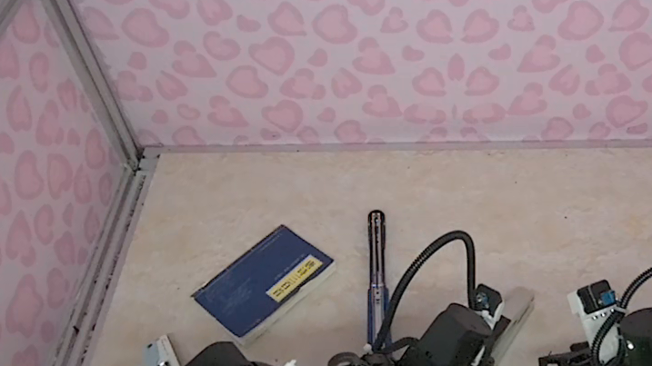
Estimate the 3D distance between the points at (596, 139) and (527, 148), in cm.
13.1
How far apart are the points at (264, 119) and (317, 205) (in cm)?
19.8
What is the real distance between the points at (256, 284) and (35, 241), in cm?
32.1
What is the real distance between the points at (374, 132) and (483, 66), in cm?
24.0
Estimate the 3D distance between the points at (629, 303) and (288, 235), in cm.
56.0
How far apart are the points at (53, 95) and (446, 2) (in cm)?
61.4
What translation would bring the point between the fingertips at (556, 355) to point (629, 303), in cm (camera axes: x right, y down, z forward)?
6.0, -8.4, -11.5
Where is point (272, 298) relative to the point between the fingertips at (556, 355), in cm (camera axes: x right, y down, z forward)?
-39.5, -5.7, 12.9
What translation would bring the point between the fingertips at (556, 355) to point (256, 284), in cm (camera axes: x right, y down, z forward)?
-42.4, -7.4, 15.1
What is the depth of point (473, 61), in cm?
112.4
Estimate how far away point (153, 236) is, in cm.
111.5
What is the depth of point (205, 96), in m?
1.17
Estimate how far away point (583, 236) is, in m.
1.10
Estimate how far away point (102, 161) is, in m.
1.18
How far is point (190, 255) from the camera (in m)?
1.08
